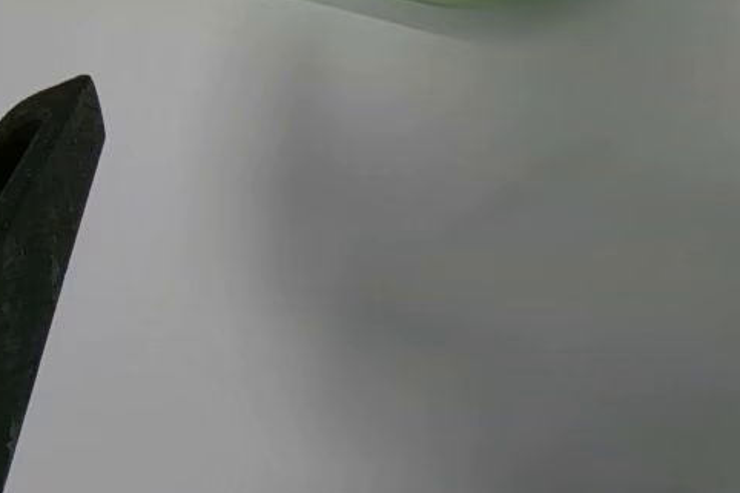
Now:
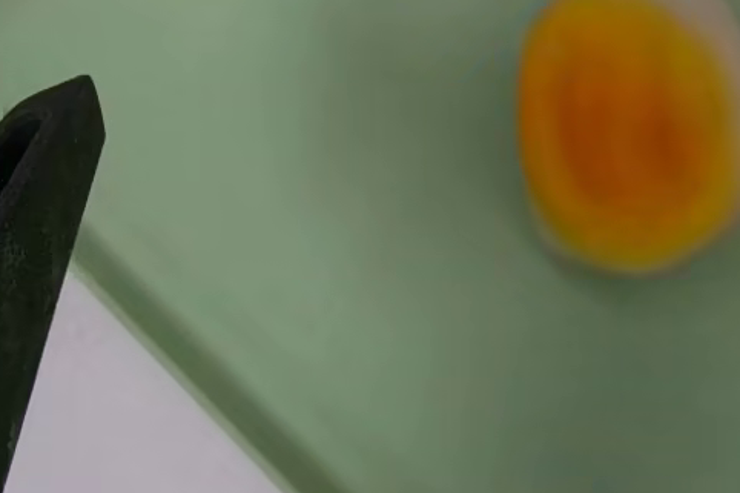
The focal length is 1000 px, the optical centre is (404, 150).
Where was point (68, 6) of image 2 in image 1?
out of view
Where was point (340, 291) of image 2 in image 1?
out of view
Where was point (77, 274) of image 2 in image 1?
out of view
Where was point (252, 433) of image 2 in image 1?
out of view
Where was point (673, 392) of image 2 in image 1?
out of view
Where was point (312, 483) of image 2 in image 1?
out of view
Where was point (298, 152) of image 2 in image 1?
out of view
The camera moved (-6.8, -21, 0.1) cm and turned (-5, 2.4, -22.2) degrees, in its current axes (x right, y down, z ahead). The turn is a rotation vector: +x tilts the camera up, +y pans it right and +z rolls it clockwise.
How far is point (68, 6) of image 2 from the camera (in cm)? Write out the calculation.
In image 1: out of view, so can't triangulate
Depth ≈ 27.7 cm
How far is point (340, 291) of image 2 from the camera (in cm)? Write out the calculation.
In image 1: out of view, so can't triangulate
Depth ≈ 24.5 cm
